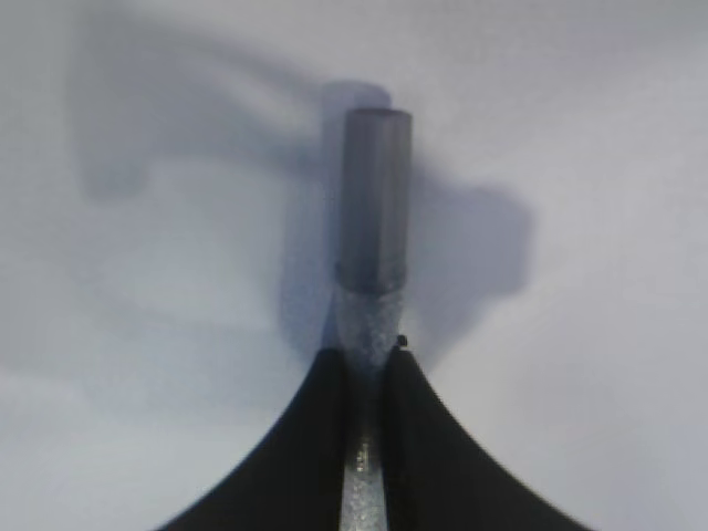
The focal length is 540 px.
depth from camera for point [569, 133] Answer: 4.2 in
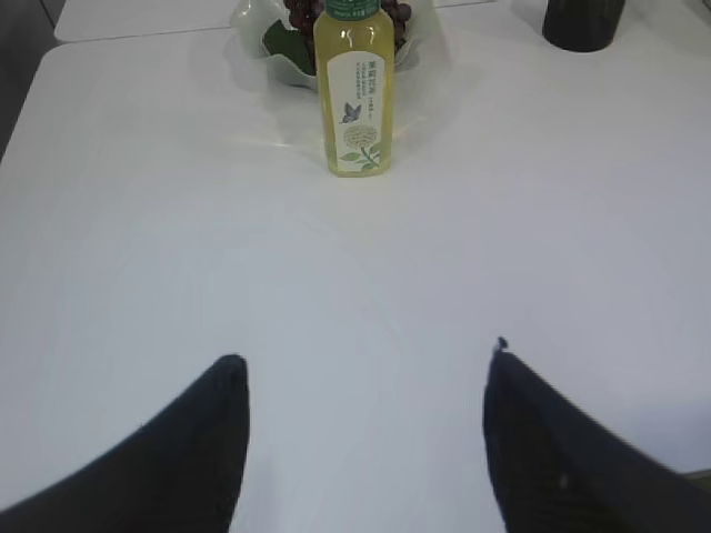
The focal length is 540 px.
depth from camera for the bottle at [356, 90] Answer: 16.9 in
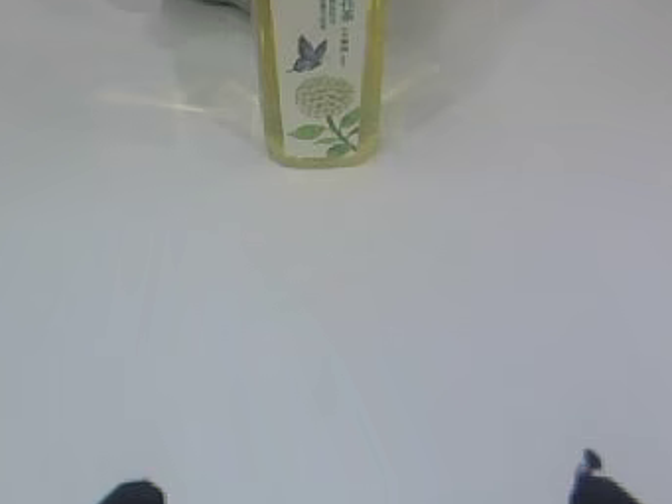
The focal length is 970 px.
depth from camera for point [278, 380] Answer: 16.3 in
